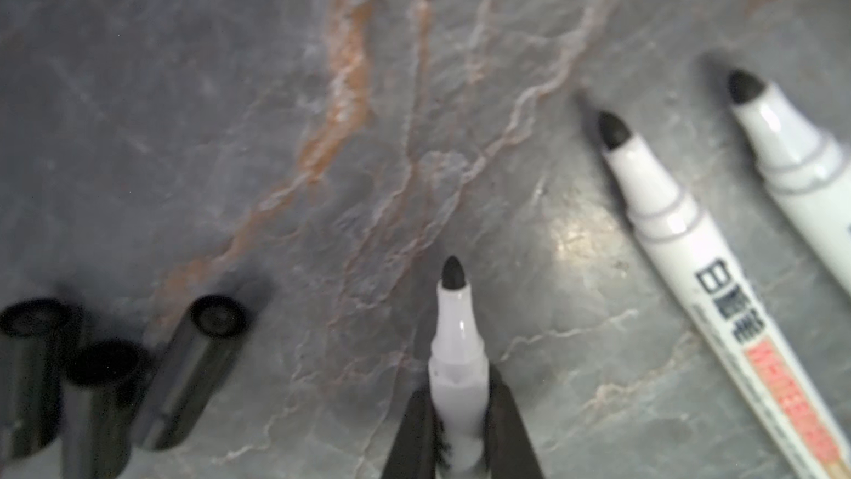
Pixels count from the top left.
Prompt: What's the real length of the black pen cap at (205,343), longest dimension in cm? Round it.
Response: 4

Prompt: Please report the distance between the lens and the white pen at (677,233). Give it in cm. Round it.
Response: 7

